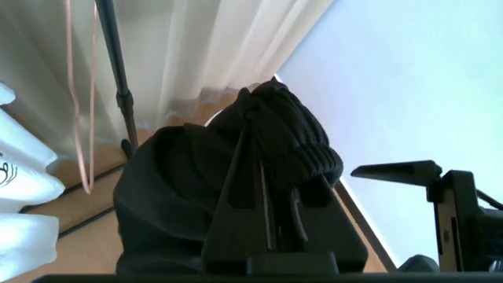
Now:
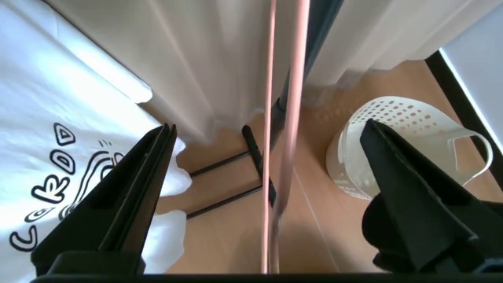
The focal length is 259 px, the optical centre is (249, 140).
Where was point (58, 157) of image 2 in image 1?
out of view
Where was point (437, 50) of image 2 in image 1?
[274, 75]
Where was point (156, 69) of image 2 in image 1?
[16, 75]
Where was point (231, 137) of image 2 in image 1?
[110, 151]
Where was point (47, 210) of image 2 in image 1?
out of view
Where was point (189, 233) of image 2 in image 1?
[66, 251]
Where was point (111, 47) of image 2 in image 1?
out of view
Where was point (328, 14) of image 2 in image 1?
[110, 31]
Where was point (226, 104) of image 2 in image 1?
[98, 117]
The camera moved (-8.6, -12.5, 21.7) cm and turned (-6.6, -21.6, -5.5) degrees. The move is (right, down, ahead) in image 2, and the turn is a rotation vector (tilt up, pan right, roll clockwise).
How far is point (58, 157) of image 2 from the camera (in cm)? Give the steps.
Same point in image 1: out of view, so can't triangulate
Estimated depth ≈ 30.3 cm
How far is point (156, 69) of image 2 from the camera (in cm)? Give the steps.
Same point in image 1: (16, 75)
Lens distortion: small
With the camera's turn undone = (16, 75) rotated by (6.6, 21.6, 5.5) degrees = (155, 45)
Parallax in y = 45 − 69 = -24 px
Pixels from centre = 45 − 140 = -95 px
Depth = (focal length × move down − pixels from centre × move ahead) ÷ parallax = (259 × (-12.5) − (-95) × 21.7) ÷ (-24) = (-3237.5 − (-2061.5)) ÷ (-24) = -1176 ÷ (-24) = 49.0 cm
